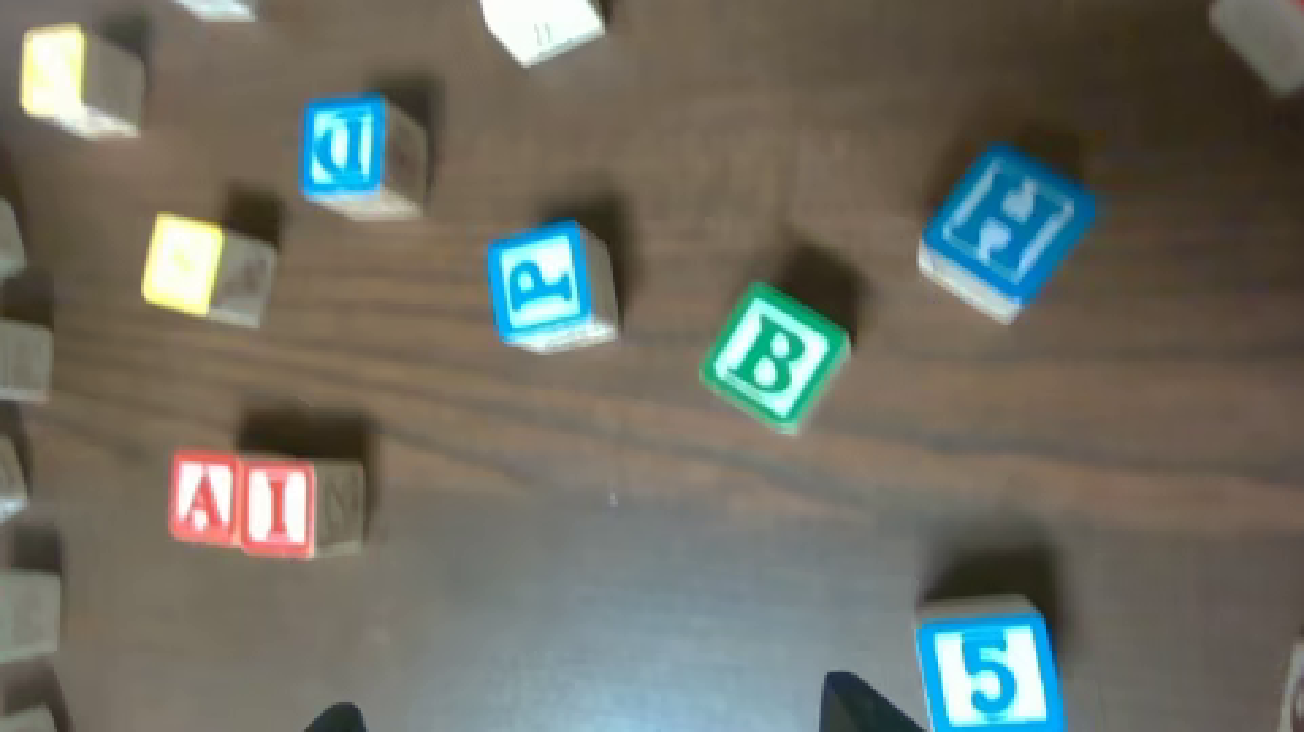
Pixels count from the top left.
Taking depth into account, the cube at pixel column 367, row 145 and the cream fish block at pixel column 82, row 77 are 13 cm apart.
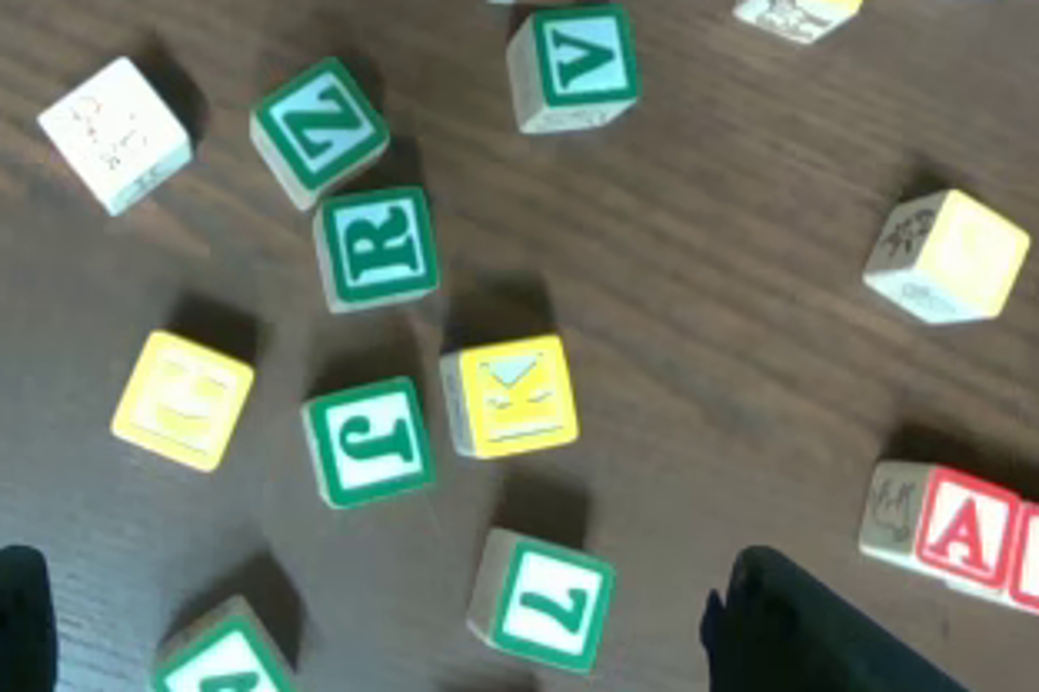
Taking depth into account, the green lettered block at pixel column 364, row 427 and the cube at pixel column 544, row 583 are 6 cm apart.
